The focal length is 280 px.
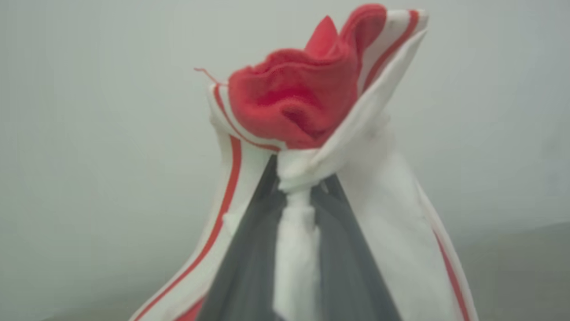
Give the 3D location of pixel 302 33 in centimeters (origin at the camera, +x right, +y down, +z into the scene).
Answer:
(2.9, -22.2, 47.8)

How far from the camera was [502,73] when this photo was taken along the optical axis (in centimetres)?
51.0

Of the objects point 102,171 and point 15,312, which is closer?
point 102,171

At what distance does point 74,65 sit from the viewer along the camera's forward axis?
0.485 m

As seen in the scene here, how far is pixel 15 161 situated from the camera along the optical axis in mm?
544

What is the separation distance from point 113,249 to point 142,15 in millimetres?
460

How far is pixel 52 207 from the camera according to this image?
579 mm

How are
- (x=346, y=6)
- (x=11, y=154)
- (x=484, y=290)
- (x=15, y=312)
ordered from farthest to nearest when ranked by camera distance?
(x=15, y=312) > (x=11, y=154) > (x=346, y=6) > (x=484, y=290)

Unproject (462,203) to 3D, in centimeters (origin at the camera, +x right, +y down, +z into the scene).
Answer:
(39.5, 9.6, 60.5)

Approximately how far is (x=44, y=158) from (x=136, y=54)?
26.5 cm

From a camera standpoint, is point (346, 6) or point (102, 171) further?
point (102, 171)

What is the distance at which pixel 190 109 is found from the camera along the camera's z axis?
1.701 feet

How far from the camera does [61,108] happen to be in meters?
0.511

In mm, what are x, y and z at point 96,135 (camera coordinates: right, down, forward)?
(-339, -46, 530)

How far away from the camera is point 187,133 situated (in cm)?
53.4

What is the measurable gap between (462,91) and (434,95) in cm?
5.9

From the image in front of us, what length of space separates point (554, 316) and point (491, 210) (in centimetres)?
32.9

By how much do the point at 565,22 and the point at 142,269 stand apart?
1.010m

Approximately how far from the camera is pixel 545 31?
0.484 meters

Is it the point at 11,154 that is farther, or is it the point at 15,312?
the point at 15,312

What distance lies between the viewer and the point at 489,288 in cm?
38.4

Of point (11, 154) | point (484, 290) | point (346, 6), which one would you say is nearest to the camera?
point (484, 290)

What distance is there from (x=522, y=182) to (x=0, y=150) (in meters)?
1.062
